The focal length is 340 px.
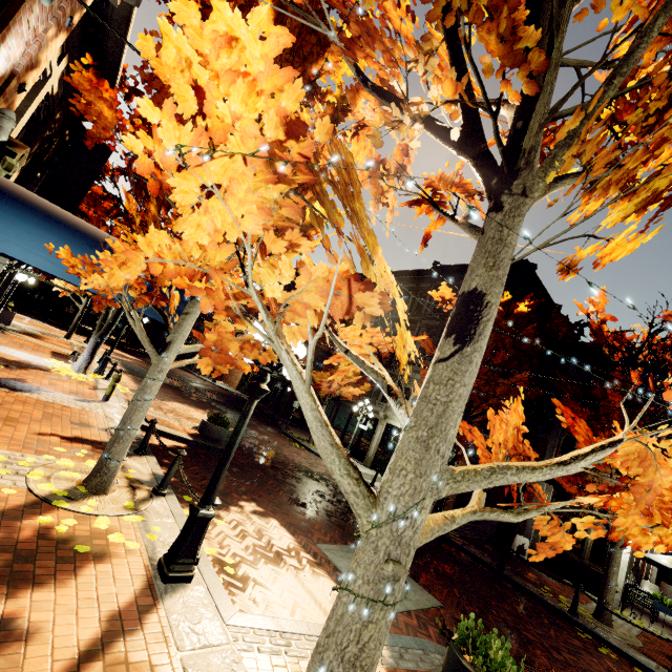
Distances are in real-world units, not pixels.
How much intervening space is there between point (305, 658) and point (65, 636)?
2486mm

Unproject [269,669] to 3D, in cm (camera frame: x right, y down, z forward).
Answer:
(-71, 353, 356)

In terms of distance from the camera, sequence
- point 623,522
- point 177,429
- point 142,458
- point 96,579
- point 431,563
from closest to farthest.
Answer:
point 623,522 → point 96,579 → point 142,458 → point 431,563 → point 177,429

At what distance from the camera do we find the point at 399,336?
2695 millimetres

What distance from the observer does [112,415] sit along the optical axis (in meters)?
9.88

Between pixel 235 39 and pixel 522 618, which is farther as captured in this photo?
pixel 522 618

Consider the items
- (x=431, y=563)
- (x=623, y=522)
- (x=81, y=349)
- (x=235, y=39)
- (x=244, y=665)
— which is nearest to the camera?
(x=235, y=39)

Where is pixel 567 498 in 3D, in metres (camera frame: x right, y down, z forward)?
(14.83, 10.39, 21.52)

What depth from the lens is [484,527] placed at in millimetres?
16938

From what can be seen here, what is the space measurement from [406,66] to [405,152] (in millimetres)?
1189

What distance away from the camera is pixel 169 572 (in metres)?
4.16

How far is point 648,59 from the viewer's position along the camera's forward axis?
2.29 metres

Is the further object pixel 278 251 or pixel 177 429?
pixel 177 429

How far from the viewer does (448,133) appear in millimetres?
2305

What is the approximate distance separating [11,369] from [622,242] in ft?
48.0

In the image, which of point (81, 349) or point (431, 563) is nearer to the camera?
point (431, 563)

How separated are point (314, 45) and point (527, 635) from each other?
39.5 feet

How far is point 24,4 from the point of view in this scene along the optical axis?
3.46 metres

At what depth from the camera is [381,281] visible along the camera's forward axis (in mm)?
2717

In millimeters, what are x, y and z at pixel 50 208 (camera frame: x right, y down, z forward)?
(-5250, -2349, 6188)

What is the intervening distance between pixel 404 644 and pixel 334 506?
584 centimetres

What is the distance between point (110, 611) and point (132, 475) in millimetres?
3580

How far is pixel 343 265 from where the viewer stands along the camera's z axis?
1390 mm
